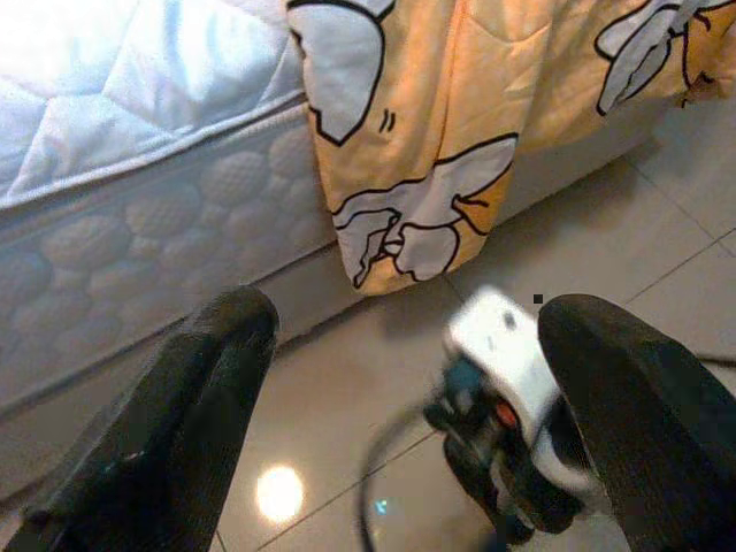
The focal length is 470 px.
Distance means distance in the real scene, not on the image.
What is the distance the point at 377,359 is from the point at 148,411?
0.78m

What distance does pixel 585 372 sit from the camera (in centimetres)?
8.7

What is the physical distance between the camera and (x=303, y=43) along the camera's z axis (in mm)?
371

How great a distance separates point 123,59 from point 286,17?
12.9 cm

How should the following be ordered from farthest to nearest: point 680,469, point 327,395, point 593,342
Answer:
point 327,395 > point 593,342 > point 680,469

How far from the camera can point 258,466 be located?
0.75 metres

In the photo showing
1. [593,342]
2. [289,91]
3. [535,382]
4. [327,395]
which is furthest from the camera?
[327,395]

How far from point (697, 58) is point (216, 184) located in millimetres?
700

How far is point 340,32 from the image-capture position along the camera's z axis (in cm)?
37.4

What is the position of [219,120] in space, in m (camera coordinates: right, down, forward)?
(-0.124, -0.128, 0.380)

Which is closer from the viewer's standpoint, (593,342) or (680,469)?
(680,469)

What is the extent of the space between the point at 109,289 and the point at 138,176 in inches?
5.35

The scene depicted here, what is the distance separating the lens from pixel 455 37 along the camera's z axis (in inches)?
15.76

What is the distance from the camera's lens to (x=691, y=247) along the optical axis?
0.94 meters

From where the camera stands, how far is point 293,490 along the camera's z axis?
29.00 inches

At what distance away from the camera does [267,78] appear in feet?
1.27

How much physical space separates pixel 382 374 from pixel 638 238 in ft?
1.92

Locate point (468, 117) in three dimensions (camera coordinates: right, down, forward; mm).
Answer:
(91, -152, 446)

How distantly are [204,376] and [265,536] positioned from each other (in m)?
0.76

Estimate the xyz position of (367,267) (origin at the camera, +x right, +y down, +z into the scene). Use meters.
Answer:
(-0.006, -0.013, 0.573)

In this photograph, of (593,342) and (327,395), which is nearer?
(593,342)

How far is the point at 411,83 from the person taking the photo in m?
0.41

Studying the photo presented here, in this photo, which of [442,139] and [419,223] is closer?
[442,139]
